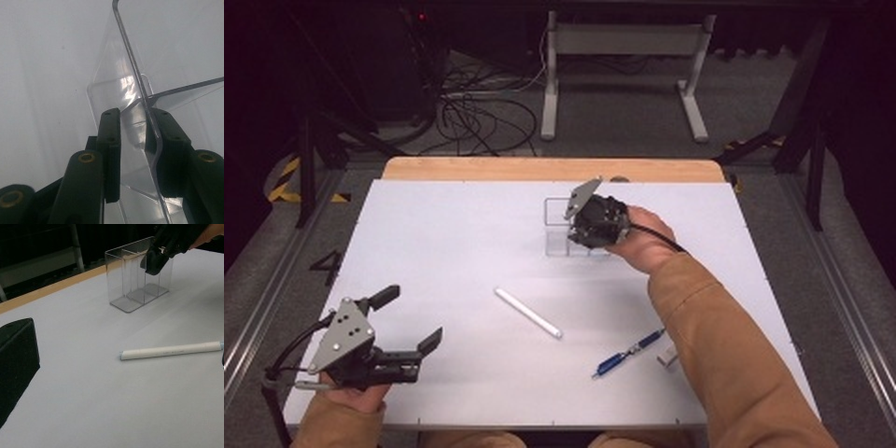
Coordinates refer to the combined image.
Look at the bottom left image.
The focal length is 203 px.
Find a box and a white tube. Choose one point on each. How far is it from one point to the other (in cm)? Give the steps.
Box: pixel (137, 280), depth ≈ 37.1 cm
White tube: pixel (170, 350), depth ≈ 27.9 cm
Gap in the image plane ≈ 12.6 cm
Depth gap = 37.1 - 27.9 = 9.2 cm
Total distance = √(gap in the image plane² + depth gap²) = √(12.6² + 9.2²) = 15.6 cm
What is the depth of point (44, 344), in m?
0.327
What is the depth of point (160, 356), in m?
0.281
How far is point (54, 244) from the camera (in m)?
2.132
